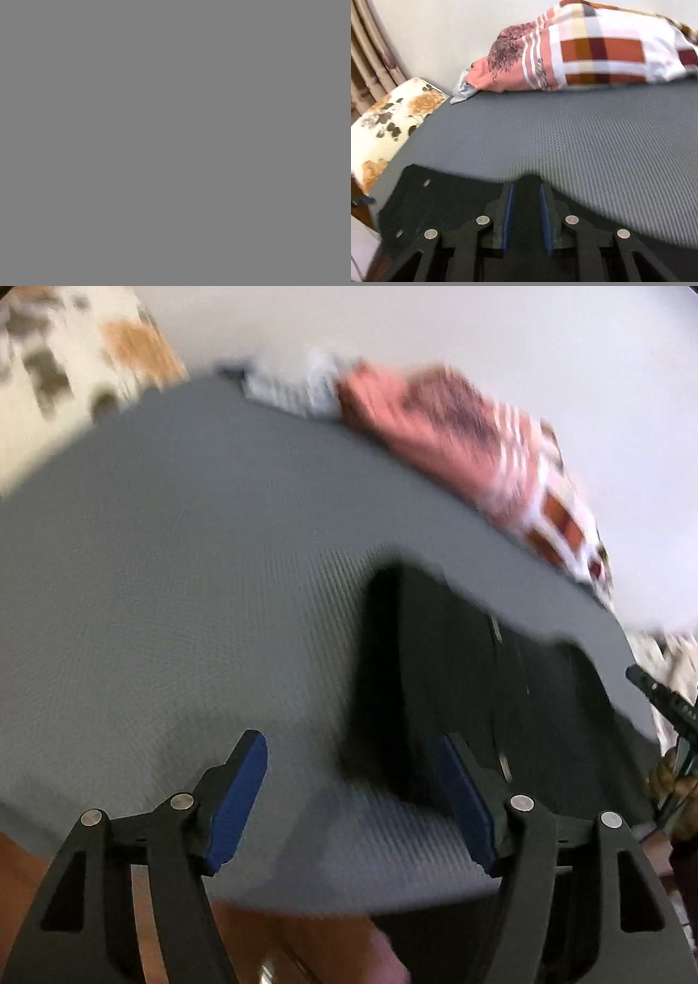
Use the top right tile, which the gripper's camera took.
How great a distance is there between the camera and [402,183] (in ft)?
0.946

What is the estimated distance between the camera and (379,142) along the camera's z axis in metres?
0.533

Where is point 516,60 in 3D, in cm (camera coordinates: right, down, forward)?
(-2.0, -19.5, 38.6)

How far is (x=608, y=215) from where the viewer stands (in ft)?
0.523

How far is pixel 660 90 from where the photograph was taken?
257 millimetres

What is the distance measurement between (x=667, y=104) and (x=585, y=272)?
320mm

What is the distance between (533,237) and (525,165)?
0.120 meters

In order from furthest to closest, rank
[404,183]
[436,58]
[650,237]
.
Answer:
1. [436,58]
2. [404,183]
3. [650,237]

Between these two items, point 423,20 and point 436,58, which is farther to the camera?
point 436,58

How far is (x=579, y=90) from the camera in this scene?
34.9 centimetres

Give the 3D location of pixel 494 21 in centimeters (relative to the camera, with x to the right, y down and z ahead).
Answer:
(-10.2, -40.7, 48.2)

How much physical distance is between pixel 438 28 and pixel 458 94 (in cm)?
34.9

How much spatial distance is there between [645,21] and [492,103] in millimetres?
458

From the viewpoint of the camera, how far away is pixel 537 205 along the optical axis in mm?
196

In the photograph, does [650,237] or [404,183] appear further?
[404,183]

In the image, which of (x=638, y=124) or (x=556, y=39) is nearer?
(x=638, y=124)

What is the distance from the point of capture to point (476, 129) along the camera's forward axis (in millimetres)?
406

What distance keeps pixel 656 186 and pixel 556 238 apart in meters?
0.165

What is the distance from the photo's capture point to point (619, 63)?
26.9 centimetres

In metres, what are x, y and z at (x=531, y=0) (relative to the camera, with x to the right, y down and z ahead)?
(0.020, -0.419, 0.386)

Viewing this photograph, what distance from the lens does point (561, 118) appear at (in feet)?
1.033

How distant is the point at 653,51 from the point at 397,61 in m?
1.322

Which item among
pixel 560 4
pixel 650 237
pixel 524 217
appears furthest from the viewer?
pixel 560 4
